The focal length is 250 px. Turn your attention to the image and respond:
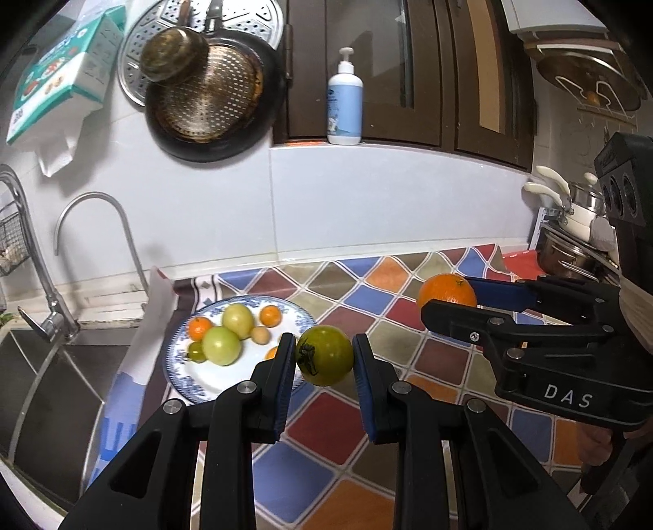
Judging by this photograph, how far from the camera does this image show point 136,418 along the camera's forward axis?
205 millimetres

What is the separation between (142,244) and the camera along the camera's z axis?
380mm

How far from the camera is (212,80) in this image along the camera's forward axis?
24.4 cm

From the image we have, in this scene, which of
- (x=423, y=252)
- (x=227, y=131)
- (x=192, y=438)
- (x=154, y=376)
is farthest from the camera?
(x=423, y=252)

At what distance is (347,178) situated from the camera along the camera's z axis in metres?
0.41

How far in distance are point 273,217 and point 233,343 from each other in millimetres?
227

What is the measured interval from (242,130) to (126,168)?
0.747 ft

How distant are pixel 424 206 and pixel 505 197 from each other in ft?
0.88

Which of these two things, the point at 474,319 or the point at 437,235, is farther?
the point at 437,235

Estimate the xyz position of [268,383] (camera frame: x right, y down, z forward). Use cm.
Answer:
(-1.9, 3.7, 8.1)

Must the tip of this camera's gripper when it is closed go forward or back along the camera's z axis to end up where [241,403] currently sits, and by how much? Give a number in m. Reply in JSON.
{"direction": "back", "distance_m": 0.063}

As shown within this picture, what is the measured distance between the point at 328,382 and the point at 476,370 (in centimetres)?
27.3

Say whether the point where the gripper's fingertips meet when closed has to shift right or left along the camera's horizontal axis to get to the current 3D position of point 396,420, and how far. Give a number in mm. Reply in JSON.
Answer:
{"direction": "right", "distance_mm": 22}

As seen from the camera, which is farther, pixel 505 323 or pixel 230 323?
pixel 230 323

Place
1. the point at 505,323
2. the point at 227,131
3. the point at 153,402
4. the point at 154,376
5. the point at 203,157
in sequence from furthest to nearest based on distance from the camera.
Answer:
1. the point at 203,157
2. the point at 227,131
3. the point at 154,376
4. the point at 153,402
5. the point at 505,323

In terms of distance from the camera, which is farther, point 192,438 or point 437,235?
point 437,235

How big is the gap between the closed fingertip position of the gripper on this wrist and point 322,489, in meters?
0.16

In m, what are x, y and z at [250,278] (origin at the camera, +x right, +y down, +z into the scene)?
(-0.128, 0.003, 0.427)

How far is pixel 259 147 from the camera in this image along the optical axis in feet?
1.16

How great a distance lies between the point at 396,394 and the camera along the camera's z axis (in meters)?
0.07

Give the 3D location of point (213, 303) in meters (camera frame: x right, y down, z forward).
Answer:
(-0.186, 0.045, 0.393)

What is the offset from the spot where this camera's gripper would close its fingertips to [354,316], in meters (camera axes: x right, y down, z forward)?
(0.049, 0.027, 0.254)

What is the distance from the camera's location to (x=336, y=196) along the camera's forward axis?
423 mm

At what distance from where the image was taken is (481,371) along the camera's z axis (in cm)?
27.3

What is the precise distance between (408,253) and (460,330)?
390 mm

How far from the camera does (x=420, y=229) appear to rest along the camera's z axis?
1.605 ft

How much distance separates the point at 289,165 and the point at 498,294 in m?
0.35
